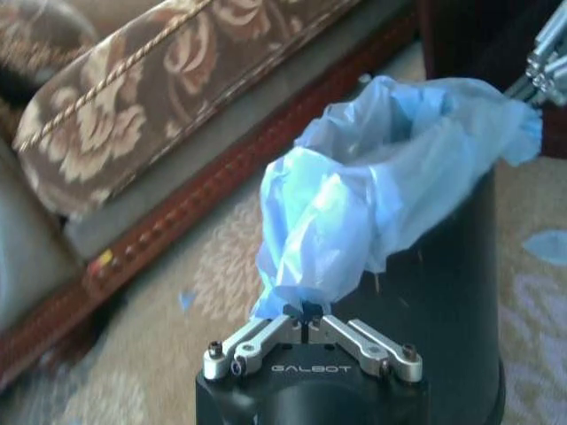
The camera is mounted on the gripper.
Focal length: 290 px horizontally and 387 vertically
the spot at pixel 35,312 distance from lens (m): 0.678
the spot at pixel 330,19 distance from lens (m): 0.853
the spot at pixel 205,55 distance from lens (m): 0.698
